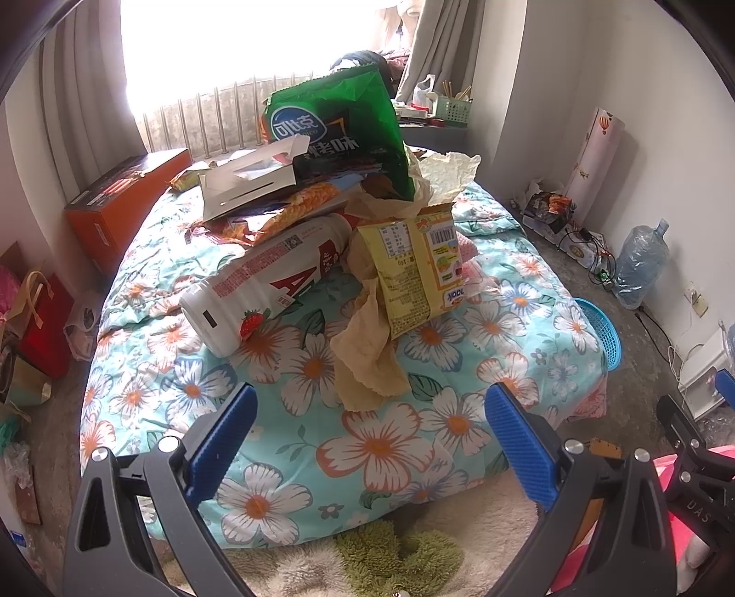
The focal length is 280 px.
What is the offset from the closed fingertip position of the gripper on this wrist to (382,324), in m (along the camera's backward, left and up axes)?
(-0.093, -0.012, 0.022)

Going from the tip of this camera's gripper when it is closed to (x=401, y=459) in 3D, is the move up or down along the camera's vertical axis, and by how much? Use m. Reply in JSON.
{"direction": "down", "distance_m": 0.071}

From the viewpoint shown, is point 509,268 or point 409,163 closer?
point 409,163

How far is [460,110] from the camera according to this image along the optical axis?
3.514ft

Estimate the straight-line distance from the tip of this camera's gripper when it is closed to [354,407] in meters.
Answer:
0.070

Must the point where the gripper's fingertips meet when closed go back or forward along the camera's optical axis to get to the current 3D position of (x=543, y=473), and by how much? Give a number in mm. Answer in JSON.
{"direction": "back", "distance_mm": 72}

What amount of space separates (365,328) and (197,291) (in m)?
0.131

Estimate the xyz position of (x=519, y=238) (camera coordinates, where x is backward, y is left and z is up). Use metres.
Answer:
(-0.368, -0.226, 0.105)

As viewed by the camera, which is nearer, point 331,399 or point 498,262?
point 331,399

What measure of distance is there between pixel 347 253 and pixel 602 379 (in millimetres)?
332

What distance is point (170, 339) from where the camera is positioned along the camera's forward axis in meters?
0.227

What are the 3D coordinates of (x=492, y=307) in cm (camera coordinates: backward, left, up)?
(-27.8, -13.2, 0.2)

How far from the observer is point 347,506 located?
6.49 inches

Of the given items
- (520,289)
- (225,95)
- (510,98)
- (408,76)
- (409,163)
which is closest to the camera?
(409,163)

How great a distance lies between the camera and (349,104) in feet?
0.639

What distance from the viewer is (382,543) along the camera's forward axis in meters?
0.171

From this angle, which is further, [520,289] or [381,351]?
[520,289]

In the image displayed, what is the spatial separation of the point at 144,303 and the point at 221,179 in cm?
17.5

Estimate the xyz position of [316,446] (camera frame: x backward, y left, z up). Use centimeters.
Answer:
(-18.1, 3.6, -9.6)

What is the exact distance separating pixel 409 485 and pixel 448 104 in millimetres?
1439

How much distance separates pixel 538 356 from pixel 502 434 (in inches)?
7.21

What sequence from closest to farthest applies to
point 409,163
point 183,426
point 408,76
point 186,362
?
point 183,426, point 186,362, point 409,163, point 408,76

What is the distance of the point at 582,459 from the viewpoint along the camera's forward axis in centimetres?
5.4

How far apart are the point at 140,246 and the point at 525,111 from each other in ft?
5.230

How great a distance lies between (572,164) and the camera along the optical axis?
1.186 metres

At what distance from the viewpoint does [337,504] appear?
0.162 metres

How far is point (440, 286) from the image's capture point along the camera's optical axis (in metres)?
0.238
